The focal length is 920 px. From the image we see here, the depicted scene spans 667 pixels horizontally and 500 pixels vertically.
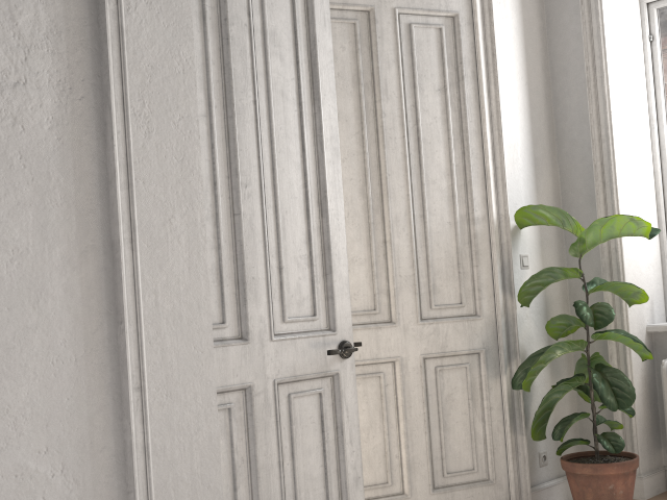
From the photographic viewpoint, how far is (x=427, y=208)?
4.75 metres

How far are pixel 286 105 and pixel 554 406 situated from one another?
212cm

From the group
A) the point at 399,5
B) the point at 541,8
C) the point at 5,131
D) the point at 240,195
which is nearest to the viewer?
the point at 5,131

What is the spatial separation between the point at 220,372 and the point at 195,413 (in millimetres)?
196

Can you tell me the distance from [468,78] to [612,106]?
2.93 feet

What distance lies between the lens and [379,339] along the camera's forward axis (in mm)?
4563

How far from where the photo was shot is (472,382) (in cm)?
476

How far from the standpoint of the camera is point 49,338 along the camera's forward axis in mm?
3029

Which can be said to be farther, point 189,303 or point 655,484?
point 655,484

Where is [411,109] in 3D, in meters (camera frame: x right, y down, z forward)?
(0.40, -0.72, 4.75)

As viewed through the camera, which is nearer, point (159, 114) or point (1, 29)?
point (1, 29)

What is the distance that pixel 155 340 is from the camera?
332 centimetres

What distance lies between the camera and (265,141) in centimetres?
383

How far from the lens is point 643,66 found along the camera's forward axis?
17.9ft

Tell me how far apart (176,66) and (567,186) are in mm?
2690

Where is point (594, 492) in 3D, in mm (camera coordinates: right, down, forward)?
(1294, 1201, 4531)

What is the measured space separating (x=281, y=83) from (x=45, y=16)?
3.60 feet

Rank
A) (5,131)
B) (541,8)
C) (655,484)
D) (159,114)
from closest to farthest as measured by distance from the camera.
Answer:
(5,131) → (159,114) → (655,484) → (541,8)

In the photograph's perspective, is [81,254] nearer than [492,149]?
Yes

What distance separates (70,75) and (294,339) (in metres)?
1.37

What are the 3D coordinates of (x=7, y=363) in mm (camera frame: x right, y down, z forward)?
(-1023, 356, 2921)

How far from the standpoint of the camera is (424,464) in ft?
15.1

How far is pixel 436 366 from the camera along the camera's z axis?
4.69 meters
